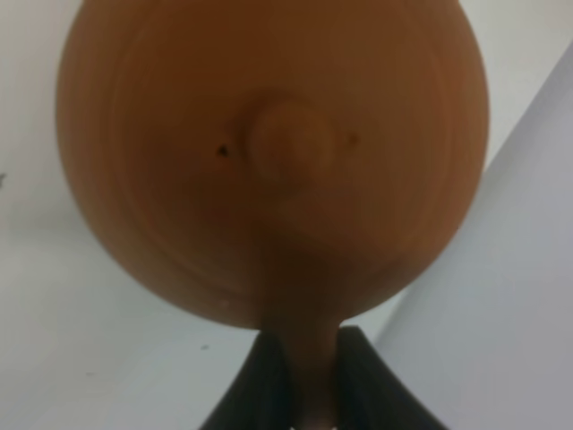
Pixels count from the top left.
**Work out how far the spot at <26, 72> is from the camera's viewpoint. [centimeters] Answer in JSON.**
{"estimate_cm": 13.8}

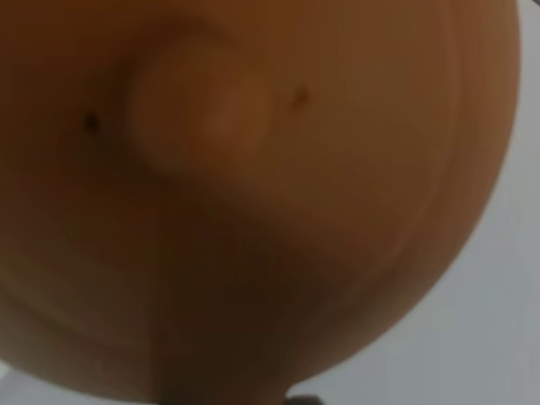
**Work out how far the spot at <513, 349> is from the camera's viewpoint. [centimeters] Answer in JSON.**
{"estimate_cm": 43.0}

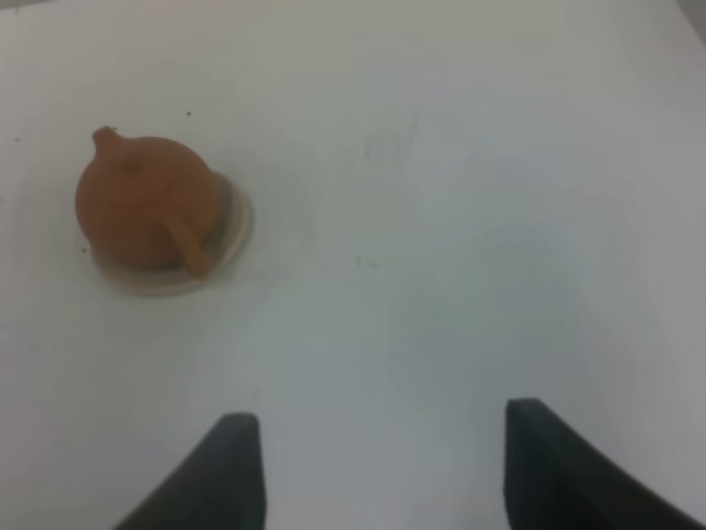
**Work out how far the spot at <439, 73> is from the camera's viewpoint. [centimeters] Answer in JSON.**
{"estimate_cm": 54.1}

